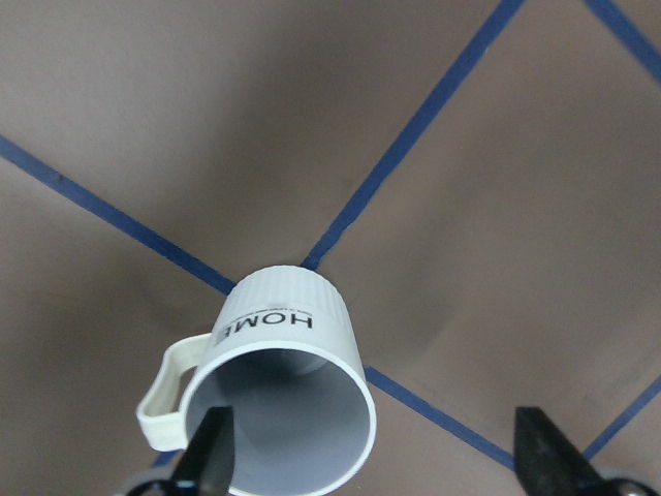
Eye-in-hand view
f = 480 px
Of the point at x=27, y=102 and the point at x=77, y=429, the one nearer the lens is the point at x=27, y=102.
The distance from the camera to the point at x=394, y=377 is 311 mm.
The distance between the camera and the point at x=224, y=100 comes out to 250 mm.
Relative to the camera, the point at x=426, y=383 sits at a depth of 314 mm.
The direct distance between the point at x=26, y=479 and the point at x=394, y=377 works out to 258 mm.
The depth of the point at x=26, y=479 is 323 mm.
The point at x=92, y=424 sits 311 mm from the camera.
